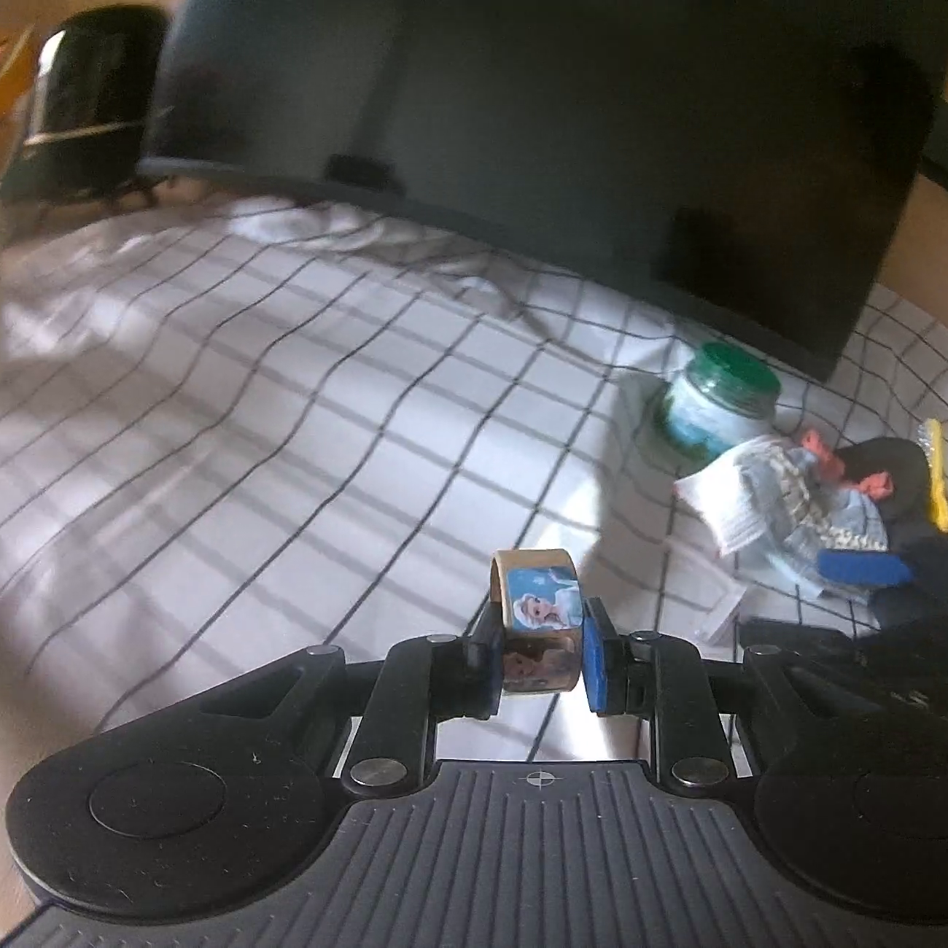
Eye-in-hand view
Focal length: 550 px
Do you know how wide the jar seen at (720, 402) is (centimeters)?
Looks like 6.8 centimeters.

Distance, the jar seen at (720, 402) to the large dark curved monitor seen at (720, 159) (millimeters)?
Roughly 179 millimeters in a straight line.

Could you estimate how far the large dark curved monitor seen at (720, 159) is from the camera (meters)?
About 0.323 meters.

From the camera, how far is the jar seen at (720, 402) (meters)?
Depth: 0.345 meters.

